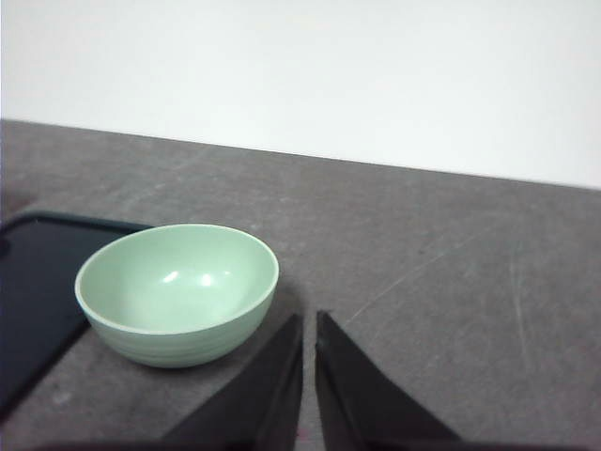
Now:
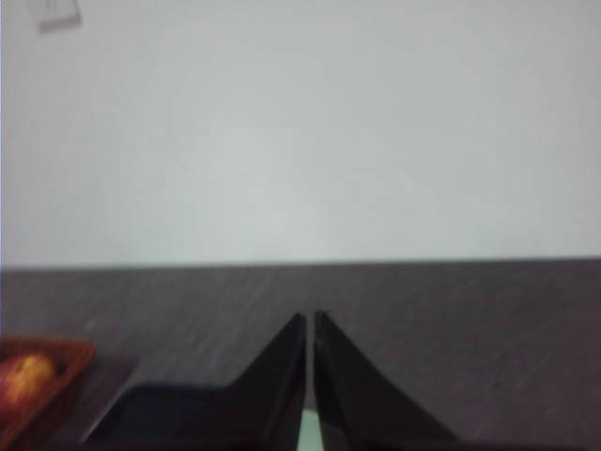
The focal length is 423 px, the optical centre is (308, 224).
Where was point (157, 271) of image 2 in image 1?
[74, 130]
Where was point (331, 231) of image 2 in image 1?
[276, 115]
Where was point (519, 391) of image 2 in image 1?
[441, 258]
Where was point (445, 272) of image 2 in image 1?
[384, 171]
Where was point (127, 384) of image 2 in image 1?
[21, 211]
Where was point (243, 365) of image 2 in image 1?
[162, 212]
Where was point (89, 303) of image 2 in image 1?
out of view
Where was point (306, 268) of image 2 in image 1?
[244, 151]
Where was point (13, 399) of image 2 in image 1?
out of view
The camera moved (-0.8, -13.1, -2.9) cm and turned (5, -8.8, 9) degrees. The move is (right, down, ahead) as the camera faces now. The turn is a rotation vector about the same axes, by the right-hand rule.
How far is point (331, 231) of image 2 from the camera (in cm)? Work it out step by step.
Same point in image 1: (276, 115)
Lens distortion: small
Corrected for the turn = (276, 115) rotated by (-5, 8.8, -9) degrees = (327, 155)
Parallax in y = 155 - 231 = -76 px
Pixels from centre = 155 - 224 = -69 px
Depth = (focal length × move down - pixels from centre × move ahead) / parallax = (423 × (-13.1) - (-69) × (-2.9)) / (-76) = (-5541.3 - 200.1) / (-76) = -5741.4 / (-76) = 75.5 cm
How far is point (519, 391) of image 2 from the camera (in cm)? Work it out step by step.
Same point in image 1: (441, 258)
Lens distortion: small
Corrected for the turn = (441, 258) rotated by (-5, 8.8, -9) degrees = (525, 271)
Parallax in y = 271 - 391 = -120 px
Pixels from centre = 271 - 224 = 47 px
Depth = (focal length × move down - pixels from centre × move ahead) / parallax = (423 × (-13.1) - 47 × (-2.9)) / (-120) = (-5541.3 - (-136.3)) / (-120) = -5405 / (-120) = 45.0 cm
